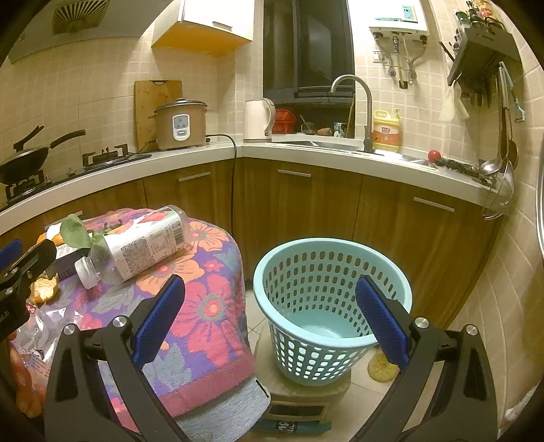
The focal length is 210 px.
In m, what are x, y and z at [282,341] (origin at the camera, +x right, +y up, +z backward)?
(0.017, -0.187, -0.287)

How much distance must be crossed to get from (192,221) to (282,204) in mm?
495

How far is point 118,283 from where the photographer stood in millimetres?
216

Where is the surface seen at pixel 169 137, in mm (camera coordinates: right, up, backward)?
(-471, 382, -827)

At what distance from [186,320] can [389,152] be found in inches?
42.87

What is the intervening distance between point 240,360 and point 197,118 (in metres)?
0.98

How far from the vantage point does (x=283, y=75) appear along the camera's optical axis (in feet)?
4.18

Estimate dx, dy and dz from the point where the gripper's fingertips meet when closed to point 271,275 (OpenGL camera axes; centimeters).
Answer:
(-0.2, -6.2, -24.4)

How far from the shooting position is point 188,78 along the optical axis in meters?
1.04

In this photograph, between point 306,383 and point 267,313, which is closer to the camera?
point 267,313

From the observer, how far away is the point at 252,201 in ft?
3.06

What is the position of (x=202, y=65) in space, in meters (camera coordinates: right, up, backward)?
(-0.471, 1.054, -1.078)

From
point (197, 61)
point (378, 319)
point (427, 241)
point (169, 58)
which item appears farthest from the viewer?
point (197, 61)

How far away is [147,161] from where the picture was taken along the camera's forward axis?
21.71 inches

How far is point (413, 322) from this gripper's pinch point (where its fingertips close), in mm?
87

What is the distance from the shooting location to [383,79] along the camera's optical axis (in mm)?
832

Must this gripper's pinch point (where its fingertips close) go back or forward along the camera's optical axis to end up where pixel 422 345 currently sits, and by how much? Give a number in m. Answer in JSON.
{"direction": "back", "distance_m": 0.079}

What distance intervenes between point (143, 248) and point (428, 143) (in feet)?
4.00

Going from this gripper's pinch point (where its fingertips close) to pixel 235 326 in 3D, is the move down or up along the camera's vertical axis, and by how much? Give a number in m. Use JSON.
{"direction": "down", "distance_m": 0.075}

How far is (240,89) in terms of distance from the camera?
3.917 feet

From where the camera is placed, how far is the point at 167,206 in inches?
11.32

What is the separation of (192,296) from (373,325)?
0.627 feet

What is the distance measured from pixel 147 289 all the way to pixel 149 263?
1.60 inches

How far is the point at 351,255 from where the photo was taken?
42.2 centimetres

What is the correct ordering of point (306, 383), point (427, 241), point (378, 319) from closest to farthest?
point (378, 319), point (306, 383), point (427, 241)

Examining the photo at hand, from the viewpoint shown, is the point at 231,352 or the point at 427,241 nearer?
the point at 231,352

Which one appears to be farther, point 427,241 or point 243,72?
point 243,72
